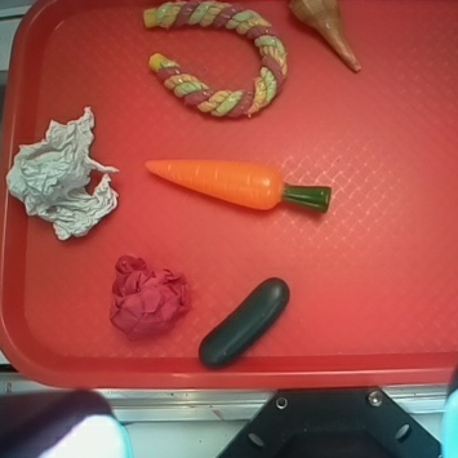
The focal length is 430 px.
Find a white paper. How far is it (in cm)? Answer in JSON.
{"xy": [62, 174], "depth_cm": 25.9}
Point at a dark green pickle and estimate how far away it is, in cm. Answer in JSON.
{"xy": [245, 321], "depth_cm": 26.2}
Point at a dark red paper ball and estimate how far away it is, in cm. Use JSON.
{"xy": [149, 298], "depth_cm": 25.0}
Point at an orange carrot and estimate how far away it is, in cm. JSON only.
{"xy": [238, 183], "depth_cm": 27.4}
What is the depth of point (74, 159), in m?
0.270
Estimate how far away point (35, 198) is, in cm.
25.9
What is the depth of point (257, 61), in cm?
30.1
